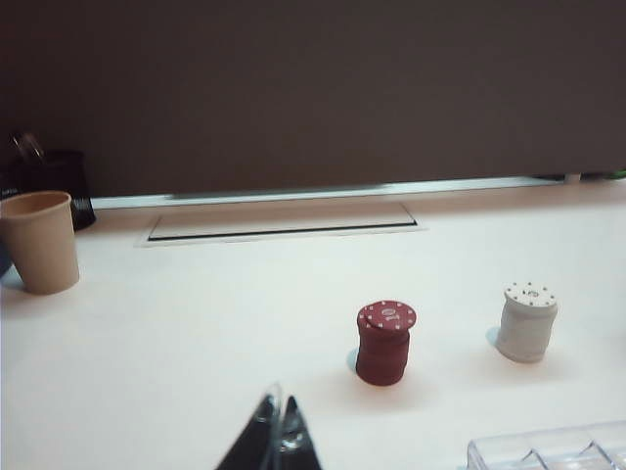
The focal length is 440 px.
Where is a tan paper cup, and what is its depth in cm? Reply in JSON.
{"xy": [39, 242], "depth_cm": 45.4}
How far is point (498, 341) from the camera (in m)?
0.38
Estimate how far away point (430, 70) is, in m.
0.66
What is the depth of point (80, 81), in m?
0.62
